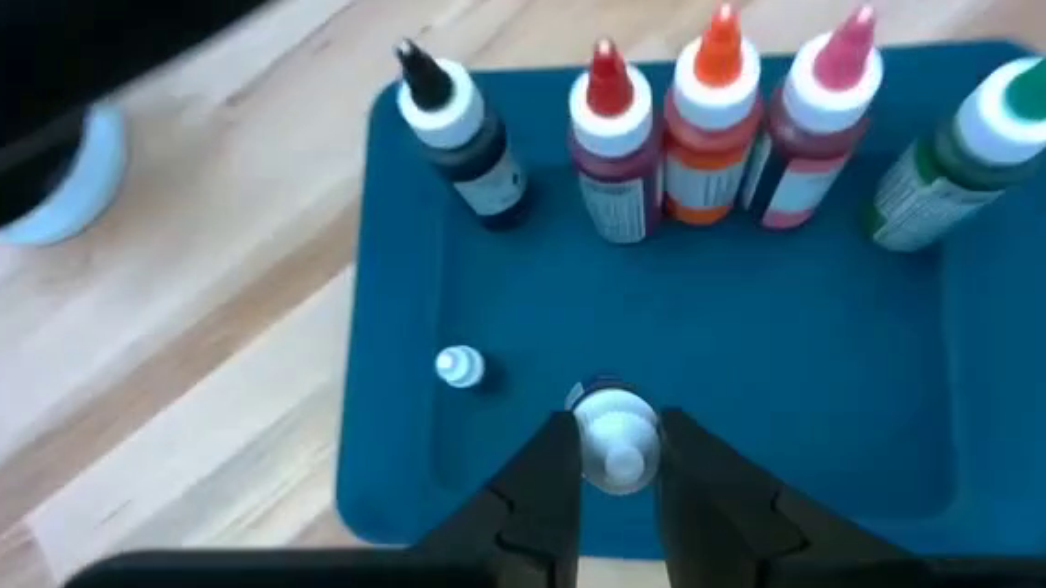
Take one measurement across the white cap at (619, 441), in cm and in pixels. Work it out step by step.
Physical span ≈ 1.8 cm
Edge pixels: (610, 388), (629, 493)
Apparent span = √((629 - 610)² + (493 - 388)²) = 107 px
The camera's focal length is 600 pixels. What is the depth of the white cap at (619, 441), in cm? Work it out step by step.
Depth = focal length · physical span / apparent span = 600 · 1.8 / 107 = 10.1 cm
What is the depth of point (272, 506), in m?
0.29
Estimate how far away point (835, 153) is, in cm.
20.5
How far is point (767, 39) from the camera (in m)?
0.30
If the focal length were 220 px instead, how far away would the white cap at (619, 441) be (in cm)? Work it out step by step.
Depth = focal length · physical span / apparent span = 220 · 1.8 / 107 = 3.7 cm
